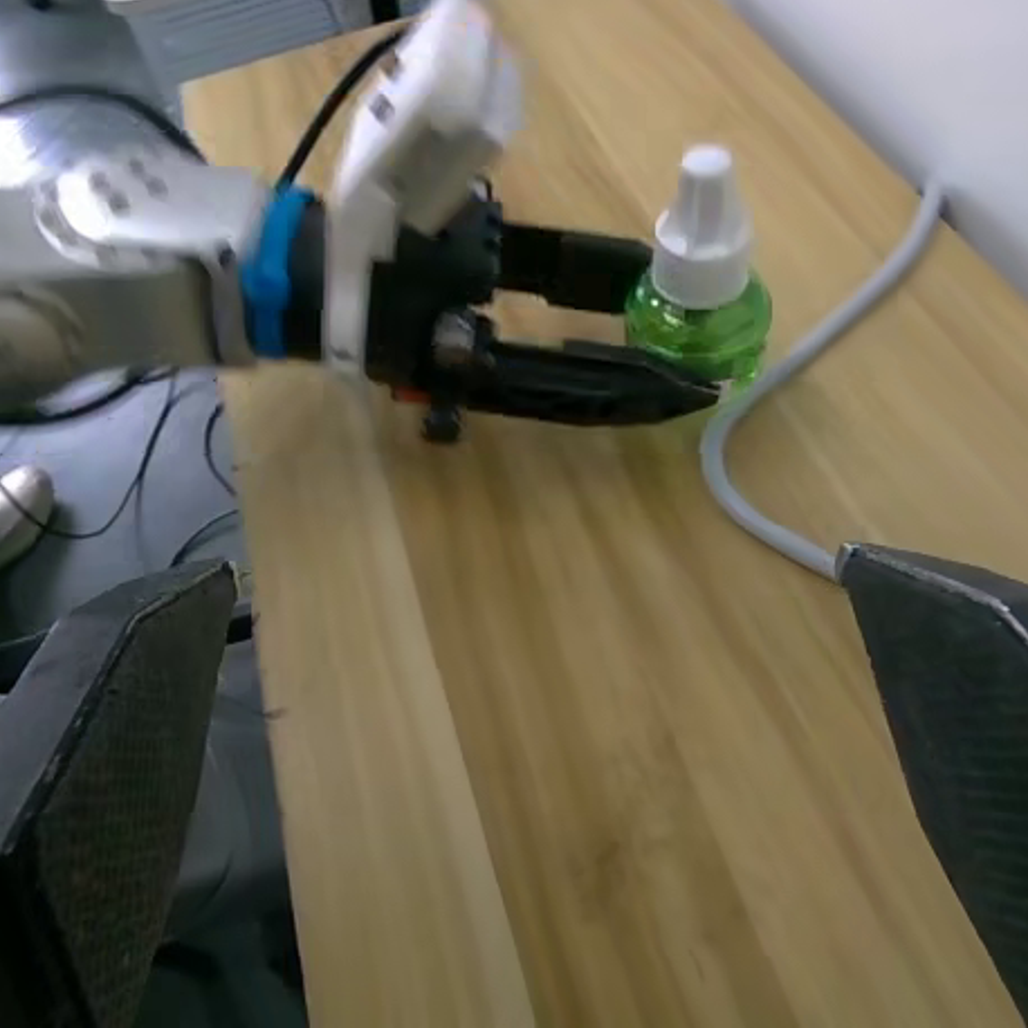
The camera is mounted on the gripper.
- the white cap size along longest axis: 4.8 centimeters
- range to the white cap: 25.8 centimeters
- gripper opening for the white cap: 2.7 centimeters
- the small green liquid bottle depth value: 27.6 centimeters
